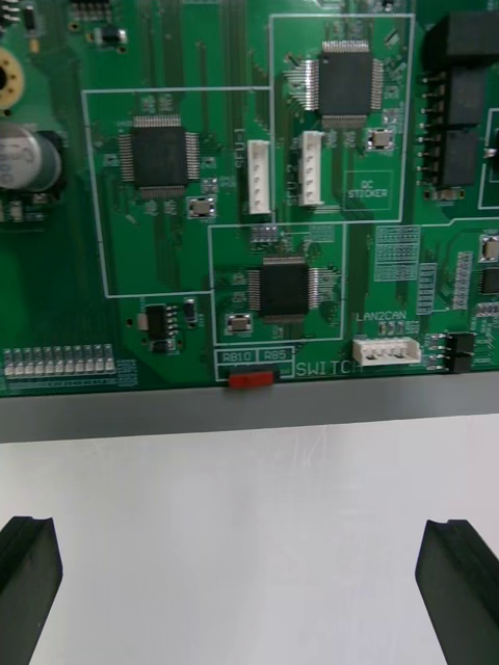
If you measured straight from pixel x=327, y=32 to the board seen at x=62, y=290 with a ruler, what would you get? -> 66 millimetres
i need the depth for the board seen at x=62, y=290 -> 78 millimetres
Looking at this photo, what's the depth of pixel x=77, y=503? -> 214 millimetres
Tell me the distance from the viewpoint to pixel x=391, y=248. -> 79 millimetres
